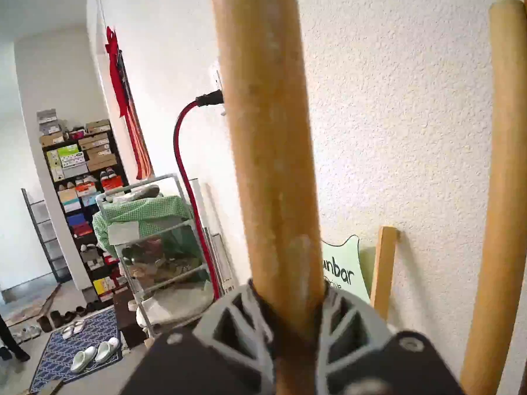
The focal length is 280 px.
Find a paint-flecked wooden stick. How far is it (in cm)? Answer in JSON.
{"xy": [254, 1], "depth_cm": 7.5}
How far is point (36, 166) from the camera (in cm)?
270.8
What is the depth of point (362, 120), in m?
0.37
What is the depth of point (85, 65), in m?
2.93
